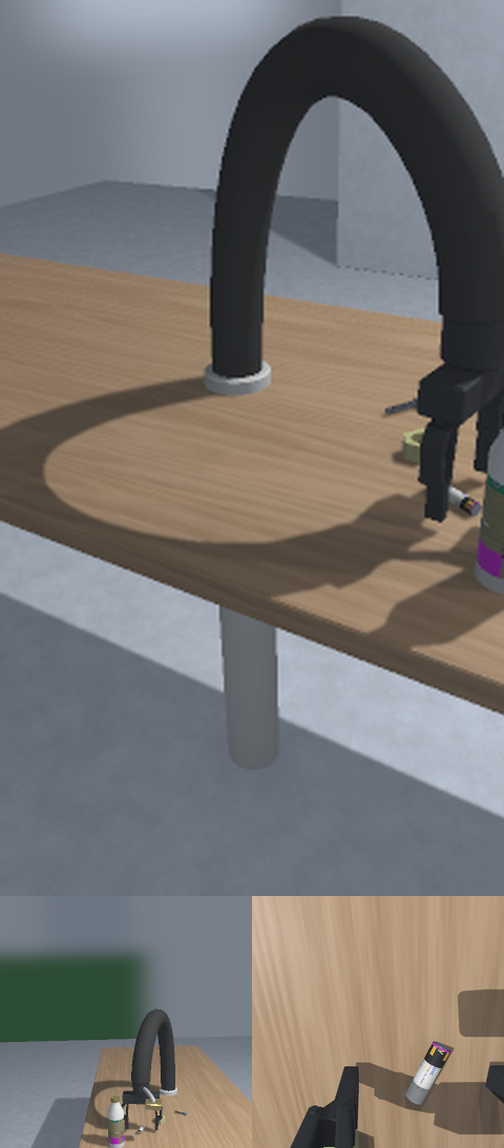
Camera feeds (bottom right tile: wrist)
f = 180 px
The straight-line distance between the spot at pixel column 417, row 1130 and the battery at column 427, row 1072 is 7.0 cm.
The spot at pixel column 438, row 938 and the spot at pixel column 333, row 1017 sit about 9.1 cm from each other.
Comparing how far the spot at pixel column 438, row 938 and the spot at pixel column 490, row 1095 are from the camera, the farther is the spot at pixel column 490, row 1095.
